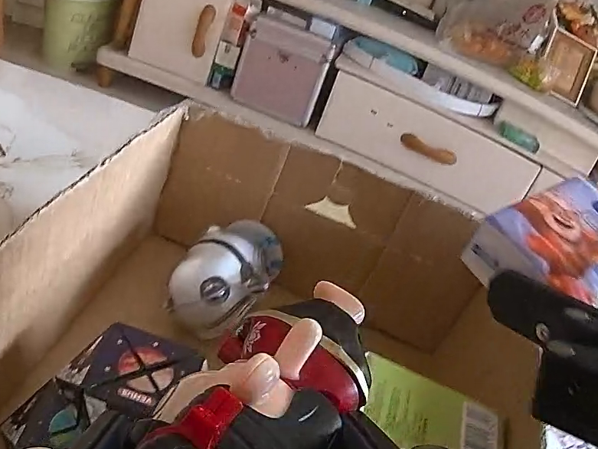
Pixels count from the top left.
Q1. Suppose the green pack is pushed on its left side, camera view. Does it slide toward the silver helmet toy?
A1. no

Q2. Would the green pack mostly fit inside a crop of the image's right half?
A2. yes

